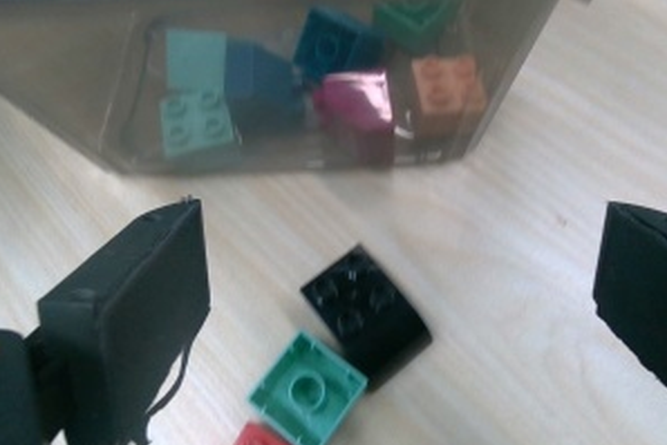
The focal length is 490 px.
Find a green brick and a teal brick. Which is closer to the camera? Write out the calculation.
Green brick: at (412, 19), depth: about 13.9 cm
Teal brick: at (303, 399), depth: about 17.9 cm
Comparison: 13.9 < 17.9
Closer to the camera: green brick
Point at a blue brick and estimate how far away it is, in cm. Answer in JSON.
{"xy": [339, 45], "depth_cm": 14.9}
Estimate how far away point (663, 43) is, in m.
0.27
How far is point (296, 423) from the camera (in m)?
0.17
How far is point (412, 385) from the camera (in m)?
0.20
